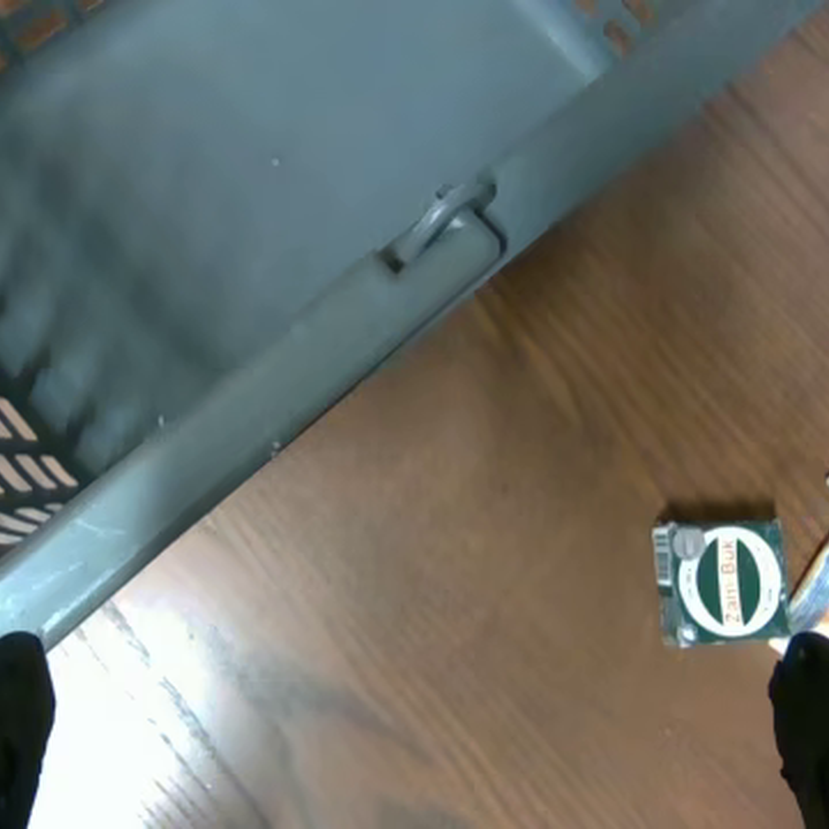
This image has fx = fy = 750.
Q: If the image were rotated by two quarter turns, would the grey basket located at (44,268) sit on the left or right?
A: right
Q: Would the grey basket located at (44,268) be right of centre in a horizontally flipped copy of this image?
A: yes
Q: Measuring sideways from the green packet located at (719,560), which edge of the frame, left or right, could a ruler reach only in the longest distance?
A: left
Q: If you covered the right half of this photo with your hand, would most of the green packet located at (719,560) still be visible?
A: no
